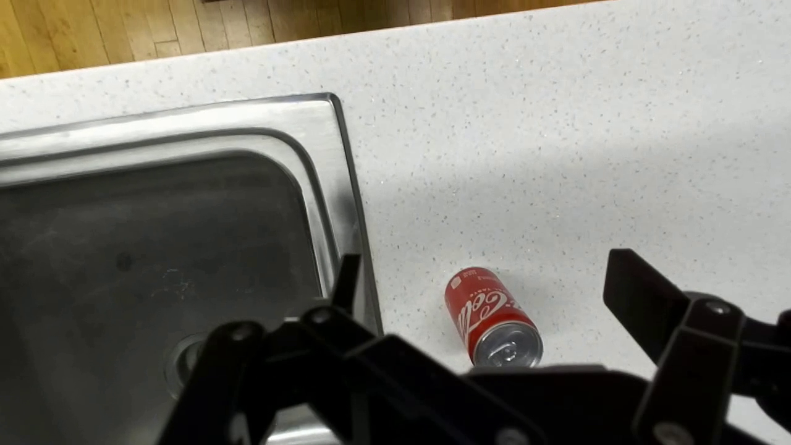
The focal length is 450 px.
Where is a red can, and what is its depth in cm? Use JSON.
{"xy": [489, 309], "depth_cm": 35.2}
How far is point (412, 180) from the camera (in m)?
0.402
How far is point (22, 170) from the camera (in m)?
0.369
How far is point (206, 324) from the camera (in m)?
0.560
